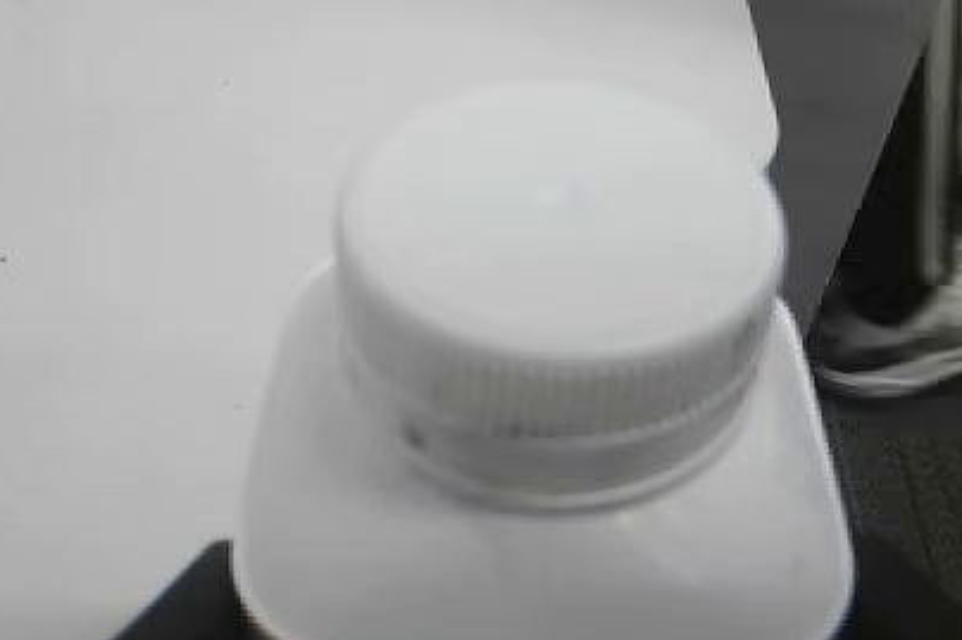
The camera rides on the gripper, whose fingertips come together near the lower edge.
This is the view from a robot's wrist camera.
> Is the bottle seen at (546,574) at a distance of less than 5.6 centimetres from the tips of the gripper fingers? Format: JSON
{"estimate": true}
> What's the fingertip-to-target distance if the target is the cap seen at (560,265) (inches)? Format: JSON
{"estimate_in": 1.8}
